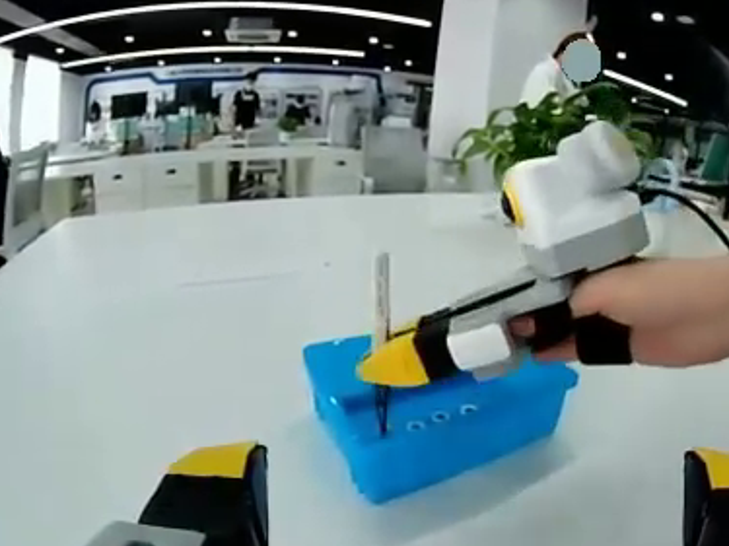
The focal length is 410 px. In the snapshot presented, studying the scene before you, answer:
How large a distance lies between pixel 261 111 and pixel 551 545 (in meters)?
5.13

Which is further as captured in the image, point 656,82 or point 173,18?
point 173,18

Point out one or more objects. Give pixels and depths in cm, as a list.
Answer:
- white square column (496, 39): 262.1 cm

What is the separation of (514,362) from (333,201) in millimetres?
959

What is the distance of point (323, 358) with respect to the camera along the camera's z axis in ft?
0.99

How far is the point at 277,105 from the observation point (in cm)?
466.4

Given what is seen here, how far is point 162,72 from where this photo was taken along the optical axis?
14.382 ft

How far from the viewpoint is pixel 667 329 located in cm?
16.2

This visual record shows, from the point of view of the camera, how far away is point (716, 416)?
0.810 feet

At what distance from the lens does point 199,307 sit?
0.48m

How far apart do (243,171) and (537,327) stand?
4487mm

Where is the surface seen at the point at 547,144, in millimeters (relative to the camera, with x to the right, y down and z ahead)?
(322, -235, 660)

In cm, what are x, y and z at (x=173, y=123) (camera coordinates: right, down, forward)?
(-243.1, -171.2, 439.1)

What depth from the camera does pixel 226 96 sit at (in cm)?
457.0

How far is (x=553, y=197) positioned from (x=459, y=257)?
495 mm

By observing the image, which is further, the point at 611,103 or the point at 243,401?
the point at 611,103

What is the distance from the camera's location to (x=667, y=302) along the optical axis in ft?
0.52

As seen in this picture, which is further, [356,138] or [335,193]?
[356,138]
